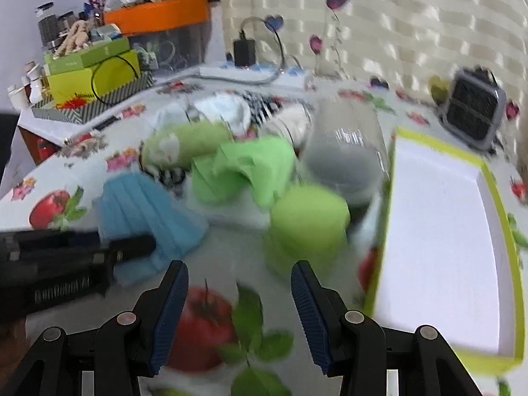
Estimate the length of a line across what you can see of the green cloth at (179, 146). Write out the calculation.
True size ~ 10.5 cm
Endpoints: (141, 153), (232, 138)
Apparent size = sqrt((232 - 141)**2 + (153 - 138)**2) = 92 px
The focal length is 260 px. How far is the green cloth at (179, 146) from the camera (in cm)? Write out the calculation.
Depth = focal length * true size / apparent size = 260 * 10.5 / 92 = 29.7 cm
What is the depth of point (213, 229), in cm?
23.4
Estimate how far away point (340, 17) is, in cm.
43.2
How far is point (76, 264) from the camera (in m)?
0.12
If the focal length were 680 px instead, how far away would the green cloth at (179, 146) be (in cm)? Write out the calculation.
Depth = focal length * true size / apparent size = 680 * 10.5 / 92 = 77.6 cm
